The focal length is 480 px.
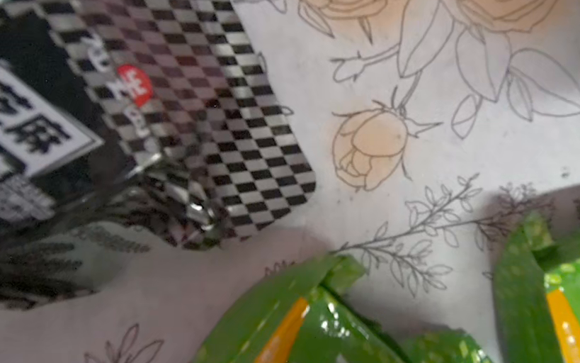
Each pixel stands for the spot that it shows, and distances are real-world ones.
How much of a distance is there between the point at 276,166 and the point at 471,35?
0.171 feet

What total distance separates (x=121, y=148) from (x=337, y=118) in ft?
0.138

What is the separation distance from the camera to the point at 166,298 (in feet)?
0.319

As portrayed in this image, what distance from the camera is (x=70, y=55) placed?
75 mm

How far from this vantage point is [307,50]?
0.098 meters

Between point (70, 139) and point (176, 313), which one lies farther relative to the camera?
point (176, 313)

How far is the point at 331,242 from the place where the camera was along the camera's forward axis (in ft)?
0.335

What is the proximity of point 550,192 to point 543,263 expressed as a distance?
0.070 ft

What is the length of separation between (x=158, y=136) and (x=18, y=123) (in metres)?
0.019

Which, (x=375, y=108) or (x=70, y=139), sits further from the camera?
(x=375, y=108)

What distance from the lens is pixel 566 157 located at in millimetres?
108

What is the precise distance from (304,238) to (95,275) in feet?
0.127

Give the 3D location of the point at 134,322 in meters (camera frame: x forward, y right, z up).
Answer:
(0.097, -0.028, -0.024)

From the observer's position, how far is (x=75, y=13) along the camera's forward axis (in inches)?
2.97

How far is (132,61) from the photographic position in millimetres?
87

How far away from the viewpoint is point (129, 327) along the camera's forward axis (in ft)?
0.317

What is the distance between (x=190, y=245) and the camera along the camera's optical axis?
0.090 m

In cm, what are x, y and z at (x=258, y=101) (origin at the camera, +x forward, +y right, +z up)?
(9.8, -0.6, 1.5)

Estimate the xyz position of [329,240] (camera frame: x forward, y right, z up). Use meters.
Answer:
(0.102, 0.009, -0.012)
